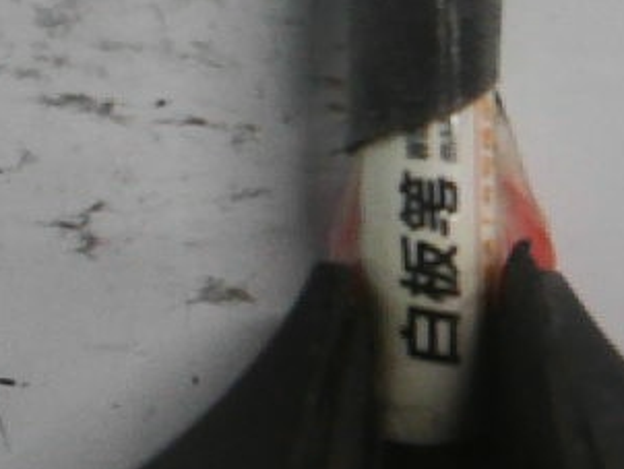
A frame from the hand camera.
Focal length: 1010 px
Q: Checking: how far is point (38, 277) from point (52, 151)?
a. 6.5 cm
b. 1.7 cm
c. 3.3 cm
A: b. 1.7 cm
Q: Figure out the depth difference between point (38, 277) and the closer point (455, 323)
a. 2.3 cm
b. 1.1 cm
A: a. 2.3 cm
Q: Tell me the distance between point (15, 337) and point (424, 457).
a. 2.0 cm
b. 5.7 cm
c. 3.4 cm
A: b. 5.7 cm
